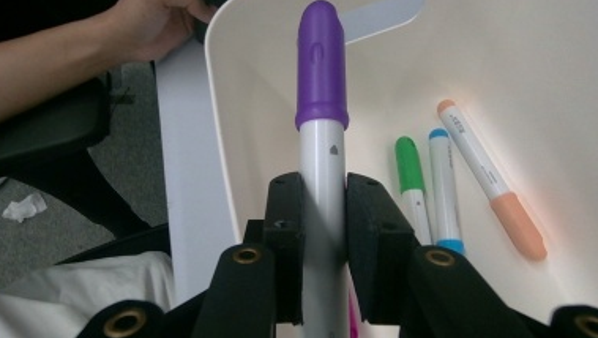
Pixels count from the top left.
Tell me the distance from the camera to the point at <564, 202>. Measure in cm. Just the number.
22.2

Depth reading at the purple-capped marker at <322, 136>? Measure in cm. Just the number.
9.9

Which is closer to the camera if you compare the point at <396, 101> and the point at <128, 108>?
point at <396, 101>

Report the point-to-point distance between the point at <537, 275> and the purple-capped marker at <322, 136>. Measure in cm. Just the number.
21.6

What's the depth of the point at <385, 236> in this frame? Measure in cm. Just the number.
7.0

Of the two, the point at <537, 275> and the point at <117, 264>, which one is farther back?
point at <117, 264>

Tell me how far into the scene the point at <144, 120> sits, measured from the camera. Measure in cm. Just the number.
121.0

If you stretched a string from the point at <385, 236> straight to the point at <396, 101>, how long would it be? Measure in cm. Just the number.
23.6

